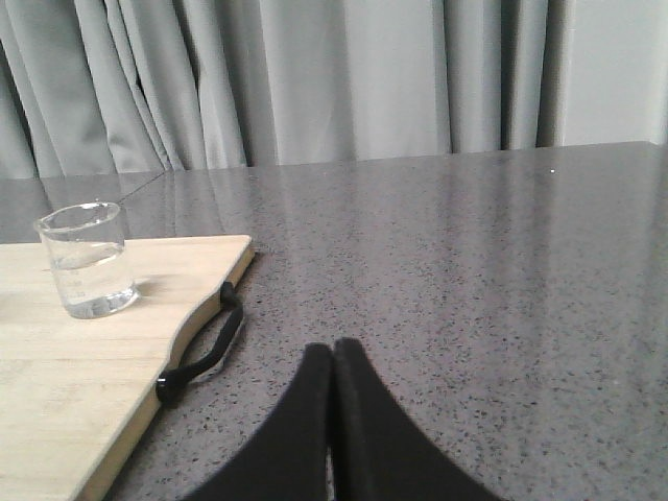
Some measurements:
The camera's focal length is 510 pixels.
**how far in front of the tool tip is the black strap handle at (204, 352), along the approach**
16.0 cm

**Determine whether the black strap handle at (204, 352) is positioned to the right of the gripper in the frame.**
nope

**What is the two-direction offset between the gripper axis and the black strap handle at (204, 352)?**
7.7 cm left; 9.6 cm down

